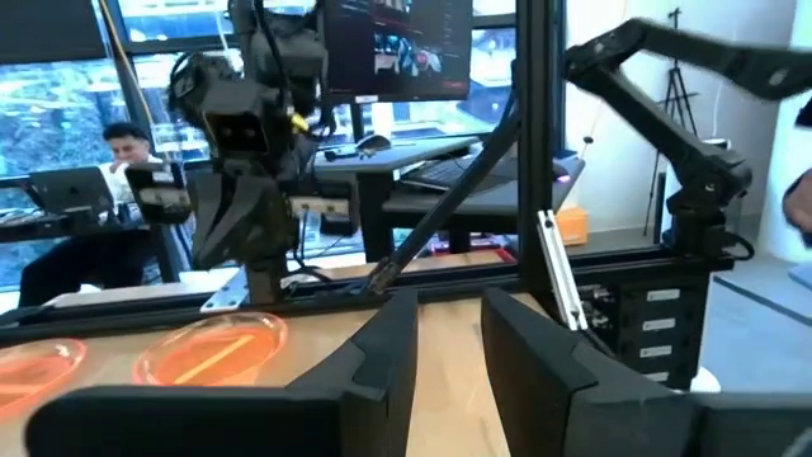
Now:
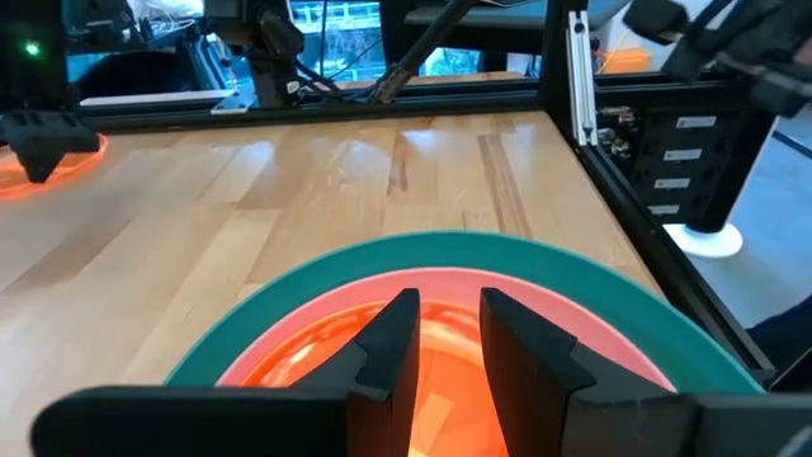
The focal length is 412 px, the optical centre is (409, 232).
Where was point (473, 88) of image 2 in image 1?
[459, 274]
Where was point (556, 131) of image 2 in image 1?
[544, 313]
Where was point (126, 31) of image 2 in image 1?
[102, 214]
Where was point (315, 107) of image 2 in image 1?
[307, 300]
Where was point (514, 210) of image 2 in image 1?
hidden
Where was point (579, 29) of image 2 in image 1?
[549, 225]
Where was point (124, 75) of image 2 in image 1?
[91, 254]
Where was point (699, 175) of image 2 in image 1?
[678, 342]
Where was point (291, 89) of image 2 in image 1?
[284, 284]
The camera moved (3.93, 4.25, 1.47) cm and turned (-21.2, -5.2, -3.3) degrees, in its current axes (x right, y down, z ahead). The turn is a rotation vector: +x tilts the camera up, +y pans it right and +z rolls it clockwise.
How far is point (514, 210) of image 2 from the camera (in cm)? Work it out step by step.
Match in image 1: hidden, so can't triangulate
Depth by eye ~ 34.8 cm
